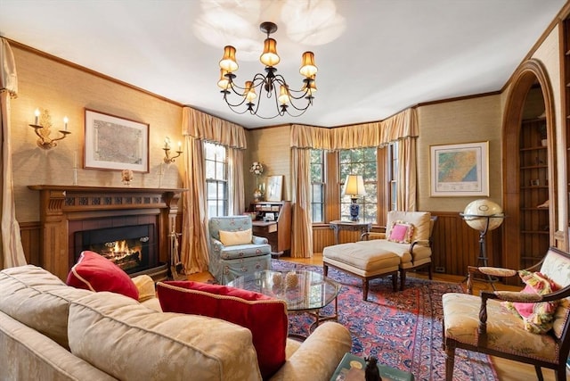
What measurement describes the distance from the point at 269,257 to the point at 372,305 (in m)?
1.53

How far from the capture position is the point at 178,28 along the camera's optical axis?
7.40 ft

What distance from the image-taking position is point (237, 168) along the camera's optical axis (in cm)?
517

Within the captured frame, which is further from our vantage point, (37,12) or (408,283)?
(408,283)

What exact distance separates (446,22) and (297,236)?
3905 mm

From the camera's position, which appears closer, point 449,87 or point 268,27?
point 268,27

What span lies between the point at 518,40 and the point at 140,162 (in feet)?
14.4

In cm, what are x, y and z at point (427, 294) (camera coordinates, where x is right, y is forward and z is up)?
(171, 320, -124)

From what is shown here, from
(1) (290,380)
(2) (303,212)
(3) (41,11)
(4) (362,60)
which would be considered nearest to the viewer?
(1) (290,380)

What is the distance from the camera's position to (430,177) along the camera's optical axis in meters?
4.10

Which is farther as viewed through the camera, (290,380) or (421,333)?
(421,333)

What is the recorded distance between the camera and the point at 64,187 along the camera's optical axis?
8.43ft

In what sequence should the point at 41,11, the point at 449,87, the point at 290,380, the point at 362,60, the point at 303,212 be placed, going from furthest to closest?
the point at 303,212 → the point at 449,87 → the point at 362,60 → the point at 41,11 → the point at 290,380

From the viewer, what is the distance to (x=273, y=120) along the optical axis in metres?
5.09

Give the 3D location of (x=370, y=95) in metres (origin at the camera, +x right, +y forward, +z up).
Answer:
(1.22, 3.83, 1.36)

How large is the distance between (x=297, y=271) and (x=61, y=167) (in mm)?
2701

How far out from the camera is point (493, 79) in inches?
132

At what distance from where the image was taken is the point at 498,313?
5.57 ft

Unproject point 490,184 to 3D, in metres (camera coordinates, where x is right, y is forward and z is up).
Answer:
(2.88, 3.73, 0.09)

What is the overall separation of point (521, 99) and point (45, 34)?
5190mm

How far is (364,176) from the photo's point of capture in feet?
17.5

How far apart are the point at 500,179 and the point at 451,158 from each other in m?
0.65

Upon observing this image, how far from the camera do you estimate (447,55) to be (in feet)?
8.94
